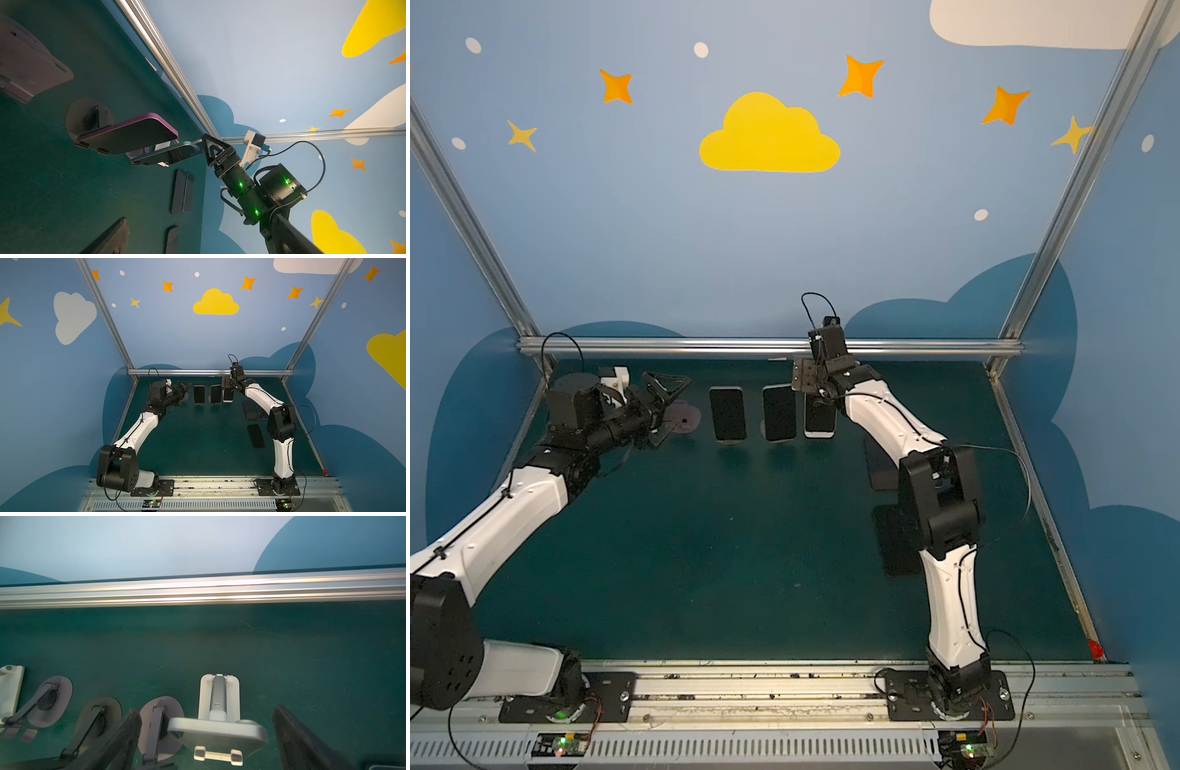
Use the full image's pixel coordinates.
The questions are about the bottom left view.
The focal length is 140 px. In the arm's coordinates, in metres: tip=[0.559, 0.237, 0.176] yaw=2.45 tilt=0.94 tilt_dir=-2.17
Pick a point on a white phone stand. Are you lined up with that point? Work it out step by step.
White phone stand: pixel (218, 692)
Where the gripper would land if lowered straight down: (203, 713)
Gap right in the picture ≈ 0.009 m
Gap up in the picture ≈ 0.023 m
Picture right, in the arm's axes = (cos(yaw), sin(yaw)) = (cos(2.45), sin(2.45)) = (-0.770, 0.638)
Picture up, in the arm's axes = (-sin(yaw), cos(yaw)) = (-0.638, -0.770)
Move = gap right * picture right + gap up * picture up = 0.009 * (-0.770, 0.638) + 0.023 * (-0.638, -0.770) = (-0.022, -0.012) m
New position = tip + move = (0.559, 0.237) + (-0.022, -0.012) = (0.537, 0.225) m
Length of the move = sqrt((-0.022)^2 + (-0.012)^2) = 0.025 m
Lined up (within 0.02 m)? 0.025 >= 0.02, so no
